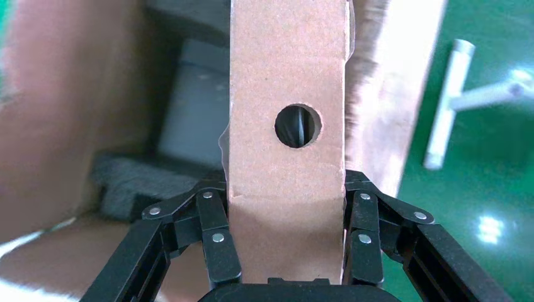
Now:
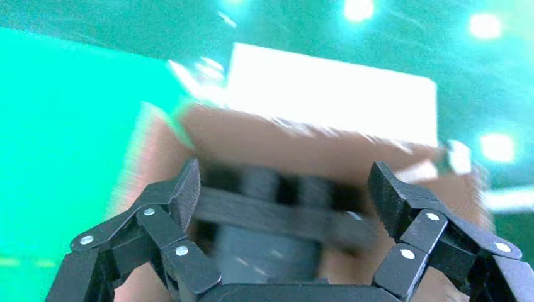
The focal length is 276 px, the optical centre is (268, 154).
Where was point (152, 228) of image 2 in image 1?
on the gripper
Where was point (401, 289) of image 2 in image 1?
on the gripper
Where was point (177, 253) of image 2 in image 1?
on the gripper
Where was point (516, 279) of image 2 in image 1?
on the gripper
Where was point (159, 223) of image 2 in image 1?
on the gripper
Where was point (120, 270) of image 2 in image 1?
on the gripper
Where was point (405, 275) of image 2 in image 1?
on the gripper
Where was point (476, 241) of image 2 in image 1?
on the gripper
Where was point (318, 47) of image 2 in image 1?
out of view
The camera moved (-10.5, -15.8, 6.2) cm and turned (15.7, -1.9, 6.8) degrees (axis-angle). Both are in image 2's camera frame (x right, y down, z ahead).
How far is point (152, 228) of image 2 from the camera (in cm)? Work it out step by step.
Match in image 1: it moves with the camera, so can't triangulate
Depth by eye ≈ 9.2 cm
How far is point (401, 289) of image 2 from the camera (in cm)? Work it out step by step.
Match in image 1: it moves with the camera, so can't triangulate
Depth by eye ≈ 6.9 cm
